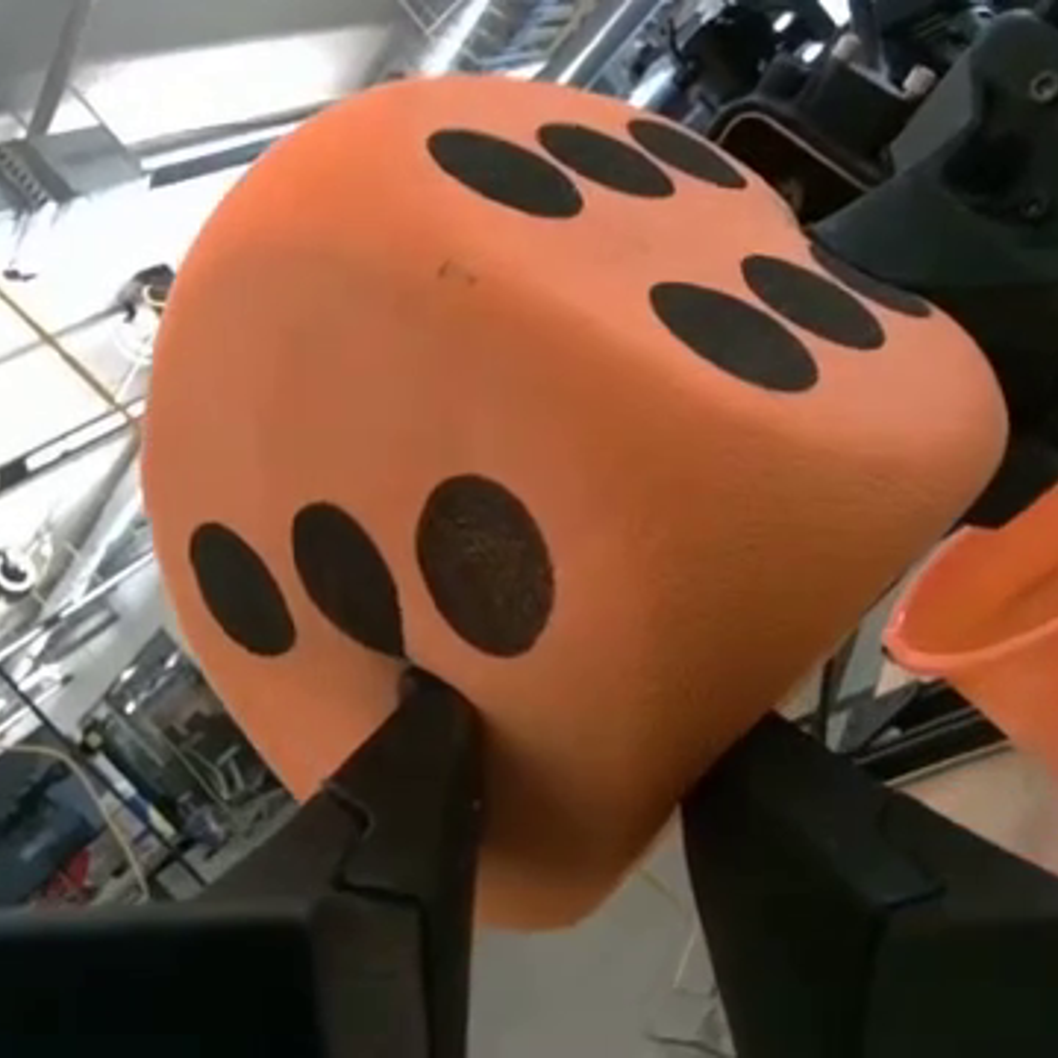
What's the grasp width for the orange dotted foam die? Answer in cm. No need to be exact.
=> 7 centimetres or so.
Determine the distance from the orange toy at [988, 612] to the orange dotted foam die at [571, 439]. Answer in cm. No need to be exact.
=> About 46 centimetres, straight-line.
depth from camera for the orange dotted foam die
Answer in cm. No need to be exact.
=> 8 centimetres.
